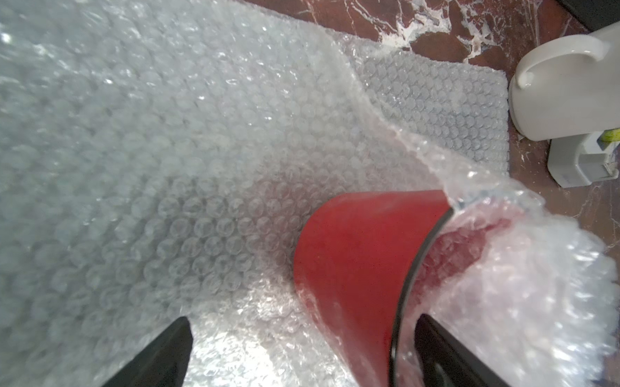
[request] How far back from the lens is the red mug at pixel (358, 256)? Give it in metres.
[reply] about 0.087m
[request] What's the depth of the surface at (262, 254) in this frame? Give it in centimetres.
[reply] about 13.9cm
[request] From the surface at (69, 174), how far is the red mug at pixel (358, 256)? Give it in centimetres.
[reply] about 13.0cm
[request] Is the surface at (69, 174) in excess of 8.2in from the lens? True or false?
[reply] false
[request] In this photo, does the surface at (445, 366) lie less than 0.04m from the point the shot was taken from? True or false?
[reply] false
